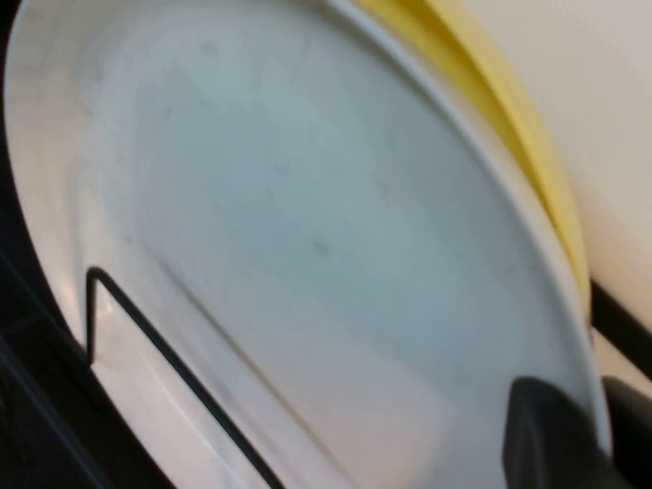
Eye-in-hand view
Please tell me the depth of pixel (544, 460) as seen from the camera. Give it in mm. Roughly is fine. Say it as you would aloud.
eighty-four millimetres
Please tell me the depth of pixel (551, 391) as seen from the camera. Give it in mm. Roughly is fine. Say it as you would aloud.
one hundred four millimetres
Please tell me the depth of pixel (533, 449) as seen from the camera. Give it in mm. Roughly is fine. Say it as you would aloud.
ninety-two millimetres
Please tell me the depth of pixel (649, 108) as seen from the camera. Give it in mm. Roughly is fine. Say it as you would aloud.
one hundred forty-nine millimetres
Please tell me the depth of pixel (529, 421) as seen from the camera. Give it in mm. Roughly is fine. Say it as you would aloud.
ninety-eight millimetres
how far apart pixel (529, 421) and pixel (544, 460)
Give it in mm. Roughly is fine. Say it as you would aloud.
fourteen millimetres
